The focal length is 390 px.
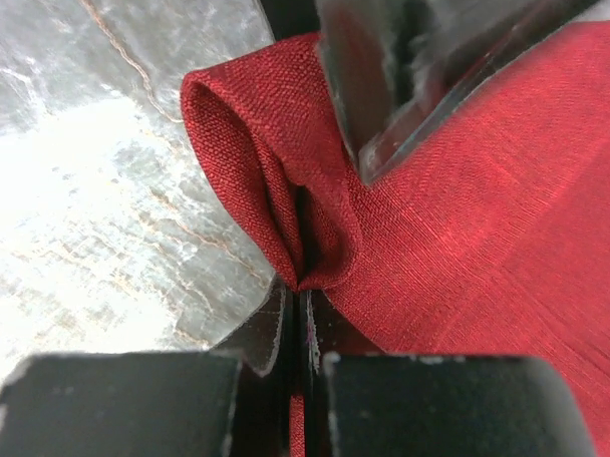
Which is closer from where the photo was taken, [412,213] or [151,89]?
[151,89]

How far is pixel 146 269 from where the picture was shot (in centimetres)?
14.0

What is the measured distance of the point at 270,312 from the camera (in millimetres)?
103

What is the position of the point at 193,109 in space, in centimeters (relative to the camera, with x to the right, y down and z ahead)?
(-3.1, -3.3, 10.8)

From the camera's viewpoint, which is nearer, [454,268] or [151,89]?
[151,89]

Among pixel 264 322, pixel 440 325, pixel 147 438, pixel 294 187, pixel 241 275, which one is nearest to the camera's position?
pixel 147 438

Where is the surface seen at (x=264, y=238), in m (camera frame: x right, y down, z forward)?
(-0.012, 0.003, 0.119)

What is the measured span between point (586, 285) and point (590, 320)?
0.019m

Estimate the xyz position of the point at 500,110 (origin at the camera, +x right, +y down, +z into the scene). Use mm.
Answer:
(81, -49, 162)

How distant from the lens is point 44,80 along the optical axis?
0.124m

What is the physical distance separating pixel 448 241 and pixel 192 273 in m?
0.105

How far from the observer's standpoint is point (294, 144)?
0.355 ft

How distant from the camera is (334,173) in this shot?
0.112 m

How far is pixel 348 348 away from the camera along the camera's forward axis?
0.080 metres

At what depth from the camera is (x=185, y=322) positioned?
0.146 meters

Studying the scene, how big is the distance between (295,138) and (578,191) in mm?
151

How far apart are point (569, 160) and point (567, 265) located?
0.051 meters

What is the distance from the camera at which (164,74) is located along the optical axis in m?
0.133

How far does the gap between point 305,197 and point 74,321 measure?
0.302ft

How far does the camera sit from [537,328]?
0.189 metres

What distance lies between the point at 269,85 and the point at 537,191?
13.6 centimetres

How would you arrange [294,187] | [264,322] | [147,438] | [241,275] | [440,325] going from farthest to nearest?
[440,325], [241,275], [294,187], [264,322], [147,438]

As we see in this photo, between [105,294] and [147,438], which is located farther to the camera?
[105,294]
